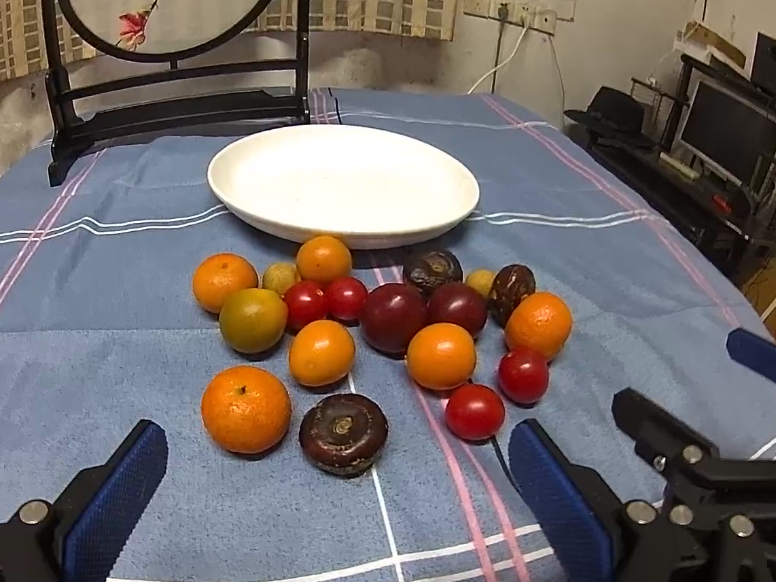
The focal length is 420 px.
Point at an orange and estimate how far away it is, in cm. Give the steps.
Pixel: (247, 402)
Edge pixels: (201, 409), (291, 409)
Apparent span = 291 - 201 = 90 px
Physical span: about 4.3 cm
Depth = focal length * physical span / apparent span = 420 * 4.3 / 90 = 20.1 cm
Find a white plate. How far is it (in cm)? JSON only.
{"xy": [367, 187], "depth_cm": 40.8}
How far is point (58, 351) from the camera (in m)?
0.23
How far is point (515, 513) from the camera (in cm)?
16.9
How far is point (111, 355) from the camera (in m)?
0.24
